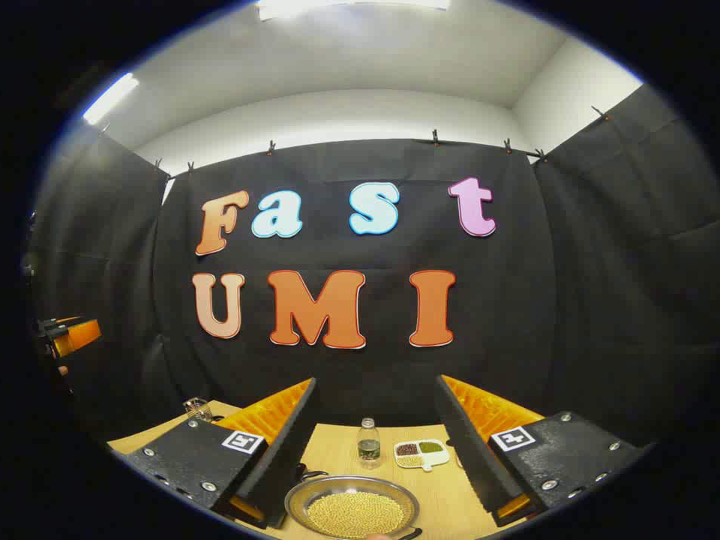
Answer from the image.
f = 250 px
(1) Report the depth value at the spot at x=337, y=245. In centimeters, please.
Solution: 84.8 cm
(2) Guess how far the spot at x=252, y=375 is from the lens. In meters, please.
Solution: 0.797 m
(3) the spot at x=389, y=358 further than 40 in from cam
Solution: nope
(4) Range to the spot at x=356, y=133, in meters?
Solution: 1.135 m
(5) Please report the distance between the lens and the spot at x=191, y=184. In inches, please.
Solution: 35.4 in
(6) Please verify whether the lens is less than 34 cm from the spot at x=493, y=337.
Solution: nope
